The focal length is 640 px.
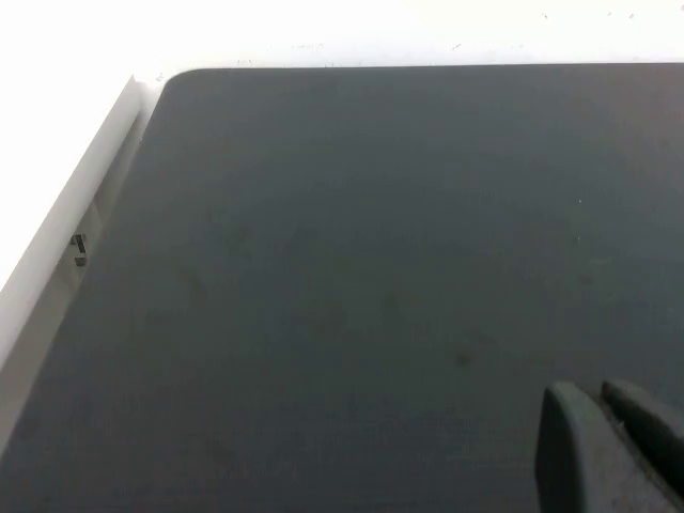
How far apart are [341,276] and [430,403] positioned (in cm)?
9.4

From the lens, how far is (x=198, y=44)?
0.561m

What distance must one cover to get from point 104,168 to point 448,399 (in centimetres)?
31.0

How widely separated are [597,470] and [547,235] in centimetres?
31.4

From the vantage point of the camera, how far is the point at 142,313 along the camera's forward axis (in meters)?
0.335

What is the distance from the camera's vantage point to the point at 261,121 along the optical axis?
1.605ft

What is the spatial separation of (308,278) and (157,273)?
0.084 m

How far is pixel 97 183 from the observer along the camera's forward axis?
1.490 ft

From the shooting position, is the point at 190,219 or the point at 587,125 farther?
the point at 587,125

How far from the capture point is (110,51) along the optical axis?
1.829ft

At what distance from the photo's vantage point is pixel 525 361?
30.7 centimetres

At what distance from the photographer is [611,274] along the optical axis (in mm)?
353

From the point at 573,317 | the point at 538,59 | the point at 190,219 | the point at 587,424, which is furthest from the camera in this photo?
the point at 538,59

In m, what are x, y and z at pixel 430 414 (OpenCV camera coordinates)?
(0.041, 0.066, 0.285)

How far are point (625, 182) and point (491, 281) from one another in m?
0.141

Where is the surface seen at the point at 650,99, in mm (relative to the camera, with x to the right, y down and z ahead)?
(245, -130, 510)

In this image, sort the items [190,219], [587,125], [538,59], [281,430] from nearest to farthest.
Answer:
[281,430], [190,219], [587,125], [538,59]

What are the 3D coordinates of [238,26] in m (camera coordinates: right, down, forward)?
(-0.084, -0.204, 0.553)

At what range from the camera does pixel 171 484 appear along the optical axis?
26.2 cm

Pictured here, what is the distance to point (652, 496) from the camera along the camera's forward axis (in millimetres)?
77

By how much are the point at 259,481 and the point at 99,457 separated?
0.068 m

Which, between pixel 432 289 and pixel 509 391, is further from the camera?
pixel 432 289

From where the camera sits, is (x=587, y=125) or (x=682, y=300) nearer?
(x=682, y=300)
